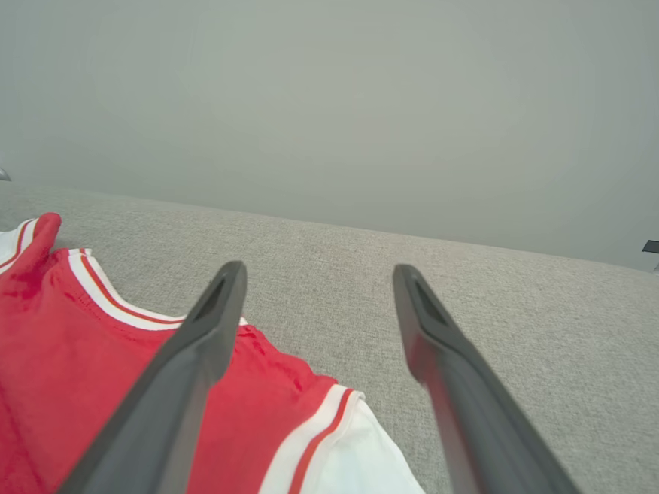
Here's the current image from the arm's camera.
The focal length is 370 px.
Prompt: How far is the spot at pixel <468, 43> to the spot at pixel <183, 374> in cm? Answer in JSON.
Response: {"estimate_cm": 50.8}

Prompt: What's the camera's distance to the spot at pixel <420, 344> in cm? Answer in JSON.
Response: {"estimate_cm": 8.4}

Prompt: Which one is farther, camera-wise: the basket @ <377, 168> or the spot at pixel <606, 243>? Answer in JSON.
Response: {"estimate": null}

